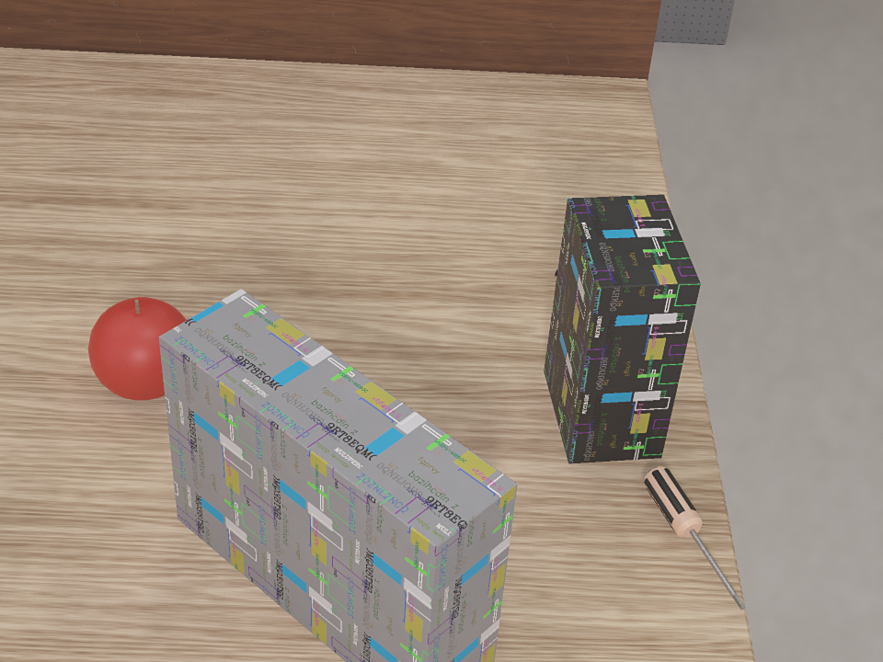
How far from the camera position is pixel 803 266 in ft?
8.169

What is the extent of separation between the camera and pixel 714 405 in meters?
2.220

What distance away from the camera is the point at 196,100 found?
130.1cm

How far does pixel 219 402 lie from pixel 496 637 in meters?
0.212

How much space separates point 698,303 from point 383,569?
66.81 inches

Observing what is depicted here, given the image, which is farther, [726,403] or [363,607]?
[726,403]

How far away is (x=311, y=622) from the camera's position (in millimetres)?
868

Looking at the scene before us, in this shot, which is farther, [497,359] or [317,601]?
[497,359]

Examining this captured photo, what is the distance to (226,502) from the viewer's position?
2.860 ft

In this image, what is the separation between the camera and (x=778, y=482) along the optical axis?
2.108 meters

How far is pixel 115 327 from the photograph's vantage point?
97.6 centimetres

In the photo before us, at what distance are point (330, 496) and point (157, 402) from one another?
0.915 feet

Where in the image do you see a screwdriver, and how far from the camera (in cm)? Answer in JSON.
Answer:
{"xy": [681, 515], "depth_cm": 93.9}

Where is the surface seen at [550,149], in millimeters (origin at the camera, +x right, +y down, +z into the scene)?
(96, -160, 1273)

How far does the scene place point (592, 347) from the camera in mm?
919

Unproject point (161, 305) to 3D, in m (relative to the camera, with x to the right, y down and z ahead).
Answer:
(-0.192, -0.017, 0.995)

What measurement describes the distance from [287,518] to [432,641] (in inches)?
4.41

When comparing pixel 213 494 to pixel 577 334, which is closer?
pixel 213 494
